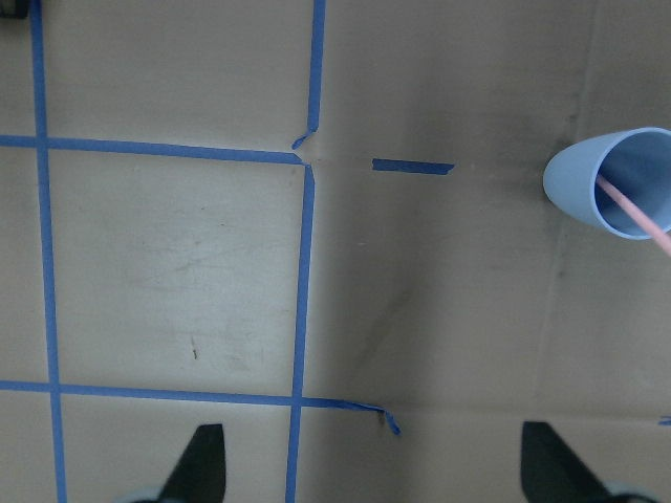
[request] Find the cup. Give the pixel, then the depth in inches. Not visible? Then just say "NOT_FOUND".
[reply] (571, 180), 14.7in
[request] For the log: distance between the surface at (496, 384) and the surface at (20, 97)?
[reply] Somewhere around 20.3in.
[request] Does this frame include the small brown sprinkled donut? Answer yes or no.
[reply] no
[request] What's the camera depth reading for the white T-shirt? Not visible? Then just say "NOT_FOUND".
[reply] NOT_FOUND
[request] What distance is there between the surface at (477, 68) and the surface at (320, 454)?
[reply] Roughly 15.8in.
